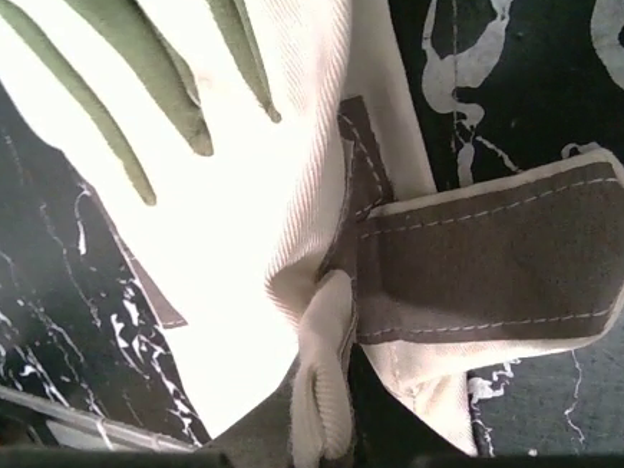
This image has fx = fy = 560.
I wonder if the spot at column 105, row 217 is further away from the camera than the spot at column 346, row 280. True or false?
true
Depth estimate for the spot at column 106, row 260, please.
25.3cm
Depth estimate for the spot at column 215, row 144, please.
15.7cm
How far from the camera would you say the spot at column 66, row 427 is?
37.6cm
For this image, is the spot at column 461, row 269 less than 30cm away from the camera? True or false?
true
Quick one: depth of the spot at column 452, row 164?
14.9cm
